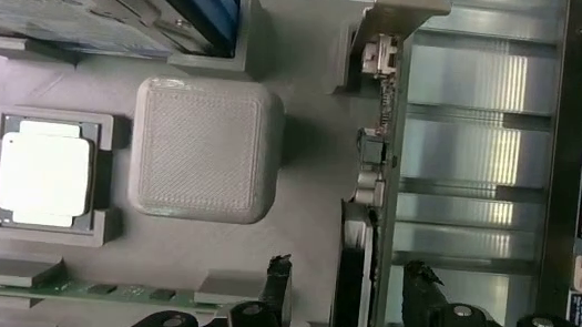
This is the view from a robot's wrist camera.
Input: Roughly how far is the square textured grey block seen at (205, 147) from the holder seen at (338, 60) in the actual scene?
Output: 11.1 centimetres
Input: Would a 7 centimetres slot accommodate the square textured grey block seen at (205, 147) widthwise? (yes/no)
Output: yes
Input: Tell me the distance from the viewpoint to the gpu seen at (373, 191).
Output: 15.8 centimetres
